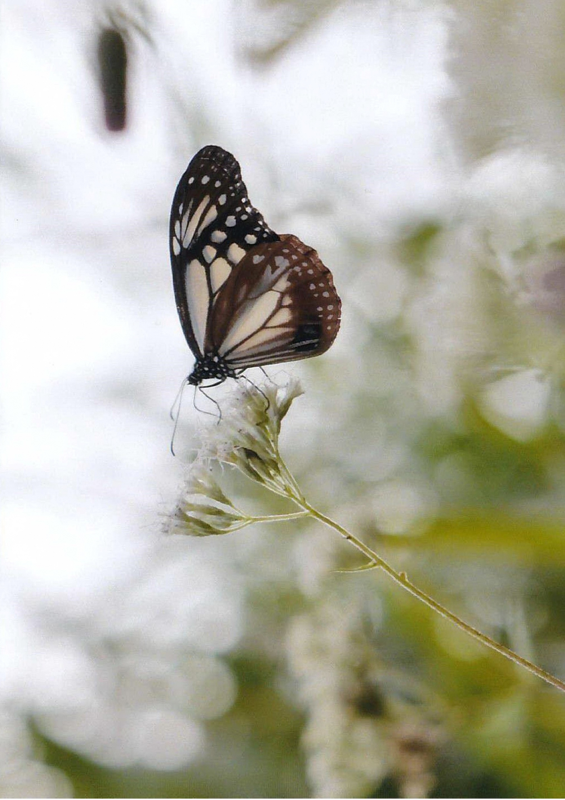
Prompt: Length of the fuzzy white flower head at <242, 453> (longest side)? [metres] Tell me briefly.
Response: Somewhere around 0.044 metres.

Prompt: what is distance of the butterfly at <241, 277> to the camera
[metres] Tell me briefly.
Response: 0.279 metres.

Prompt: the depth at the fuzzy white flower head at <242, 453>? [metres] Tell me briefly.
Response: Depth: 0.249 metres.

